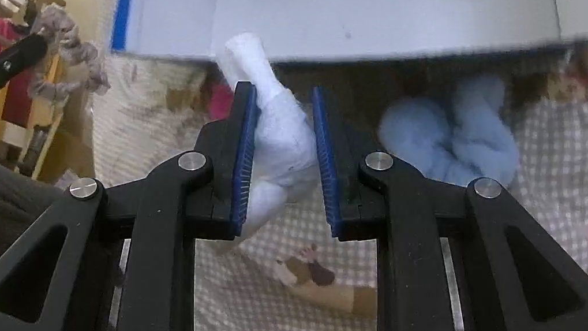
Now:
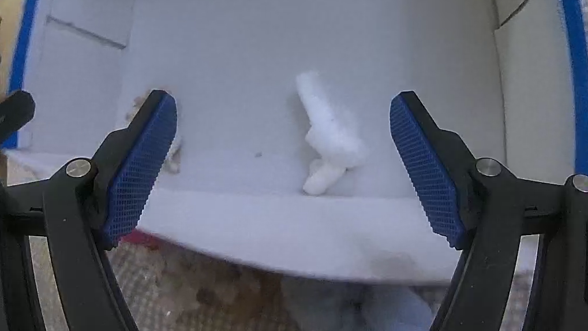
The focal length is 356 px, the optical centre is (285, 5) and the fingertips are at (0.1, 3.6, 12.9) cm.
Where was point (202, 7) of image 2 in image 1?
out of view
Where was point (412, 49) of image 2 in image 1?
out of view
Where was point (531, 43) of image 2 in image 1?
out of view
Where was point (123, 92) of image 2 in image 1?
[218, 7]
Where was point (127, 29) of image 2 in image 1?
out of view
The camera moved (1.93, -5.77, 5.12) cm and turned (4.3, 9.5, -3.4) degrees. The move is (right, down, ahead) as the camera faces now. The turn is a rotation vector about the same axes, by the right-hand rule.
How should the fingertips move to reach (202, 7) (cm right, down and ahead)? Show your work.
Same point in image 1: out of view, so can't triangulate
Depth ~ 30.1 cm
Right of the camera ~ -7.2 cm
Down from the camera ~ 0.2 cm
Offset = (right, down, depth) - fingertips = (-7.2, 0.2, 30.1) - (0.1, 3.6, 12.9) = (-7.3, -3.4, 17.2) cm
Would closing now pinch that exact spot? no
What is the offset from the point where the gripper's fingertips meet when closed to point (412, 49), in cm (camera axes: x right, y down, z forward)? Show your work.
Same point in image 1: out of view, so can't triangulate
Depth ~ 22.3 cm
Right of the camera ~ 8.4 cm
Down from the camera ~ 2.9 cm
Offset = (right, down, depth) - fingertips = (8.4, 2.9, 22.3) - (0.1, 3.6, 12.9) = (8.3, -0.7, 9.4) cm
Would closing now pinch that exact spot? no
